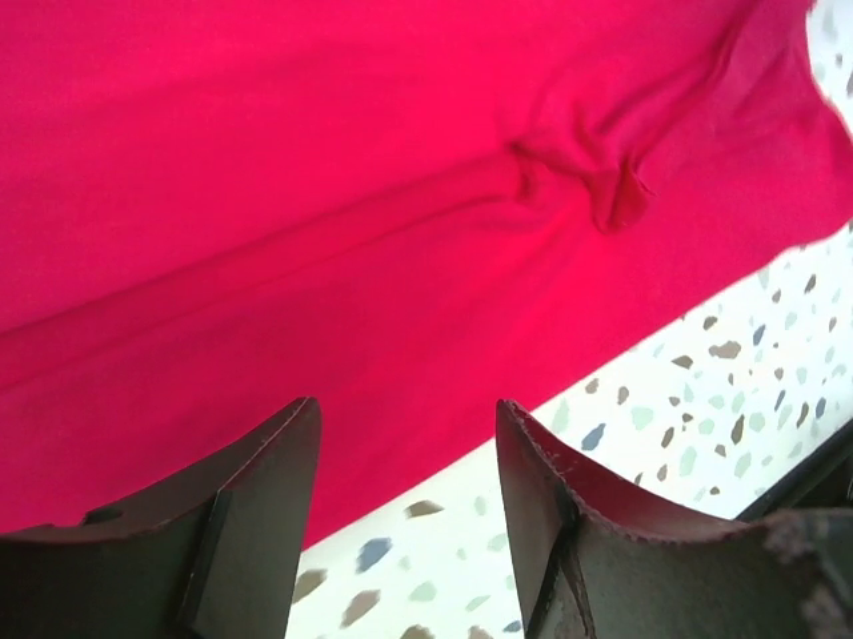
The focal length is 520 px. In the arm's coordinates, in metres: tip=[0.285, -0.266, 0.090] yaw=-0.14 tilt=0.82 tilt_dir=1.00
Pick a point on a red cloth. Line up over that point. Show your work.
Red cloth: at (232, 240)
Spot straight below the gripper: (338, 362)
Offset right in the picture ~ -0.040 m
Offset up in the picture ~ 0.049 m
Picture right, in the arm's axes = (cos(yaw), sin(yaw)) = (cos(-0.14), sin(-0.14)) = (0.990, -0.140)
Picture up, in the arm's axes = (-sin(yaw), cos(yaw)) = (0.140, 0.990)
Move = offset right * picture right + offset up * picture up = -0.040 * (0.990, -0.140) + 0.049 * (0.140, 0.990) = (-0.033, 0.054) m
New position = tip + move = (0.285, -0.266) + (-0.033, 0.054) = (0.252, -0.212) m
Length of the move = sqrt((-0.033)**2 + 0.054**2) = 0.063 m
Already lined up (within 0.02 m)? 0.063 >= 0.02, so no
